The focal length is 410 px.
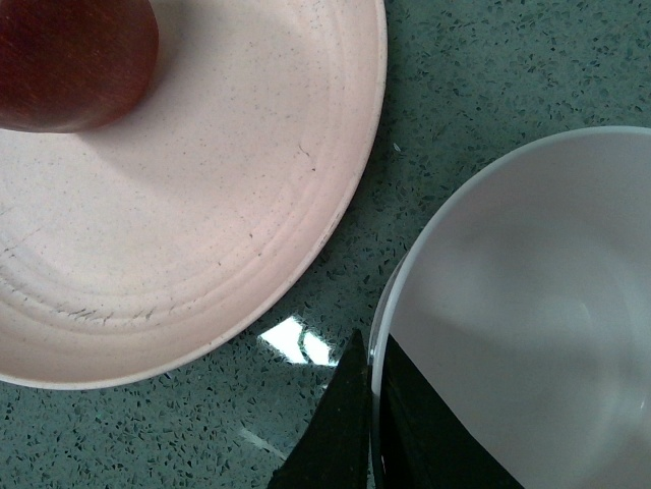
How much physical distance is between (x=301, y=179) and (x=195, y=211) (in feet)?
0.15

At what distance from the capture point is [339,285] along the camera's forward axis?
15.7 cm

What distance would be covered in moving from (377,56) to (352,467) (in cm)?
12.3

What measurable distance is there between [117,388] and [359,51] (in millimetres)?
163

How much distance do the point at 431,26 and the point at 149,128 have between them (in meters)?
0.12

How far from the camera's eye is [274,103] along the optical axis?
163mm

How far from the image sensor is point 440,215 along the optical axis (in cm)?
8.9

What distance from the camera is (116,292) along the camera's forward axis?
0.16 m

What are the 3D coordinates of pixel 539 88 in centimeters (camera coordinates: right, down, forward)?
(8.1, -6.1, 15.2)

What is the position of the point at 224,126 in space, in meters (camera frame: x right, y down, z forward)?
(-0.042, -0.050, 0.166)

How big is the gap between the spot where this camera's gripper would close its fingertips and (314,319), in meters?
0.06

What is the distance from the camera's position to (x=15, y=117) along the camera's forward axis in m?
0.12

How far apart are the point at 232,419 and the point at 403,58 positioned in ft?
0.52

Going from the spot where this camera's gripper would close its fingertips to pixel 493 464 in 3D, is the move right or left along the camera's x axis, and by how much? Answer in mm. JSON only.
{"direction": "right", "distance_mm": 18}

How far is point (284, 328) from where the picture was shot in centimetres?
15.9

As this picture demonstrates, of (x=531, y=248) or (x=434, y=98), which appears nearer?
(x=531, y=248)

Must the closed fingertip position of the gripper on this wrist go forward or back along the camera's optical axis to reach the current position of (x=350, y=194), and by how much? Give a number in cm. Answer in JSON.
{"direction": "forward", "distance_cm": 2.8}

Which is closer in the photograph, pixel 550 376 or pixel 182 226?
pixel 550 376

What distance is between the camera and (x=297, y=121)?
160mm

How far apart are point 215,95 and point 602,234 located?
0.15 metres

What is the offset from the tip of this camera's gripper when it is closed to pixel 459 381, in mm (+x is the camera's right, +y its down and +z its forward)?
(37, 22, 35)

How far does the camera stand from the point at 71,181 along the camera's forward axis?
17.2cm

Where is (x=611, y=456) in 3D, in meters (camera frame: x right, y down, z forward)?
(0.092, 0.067, 0.130)

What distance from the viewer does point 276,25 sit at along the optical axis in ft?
0.54
